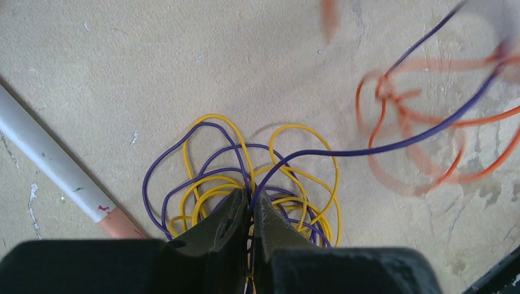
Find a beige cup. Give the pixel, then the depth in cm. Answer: Not in view
Is the gripper to the left of the white pen at (55,165) in the image? Answer yes or no. Answer: No
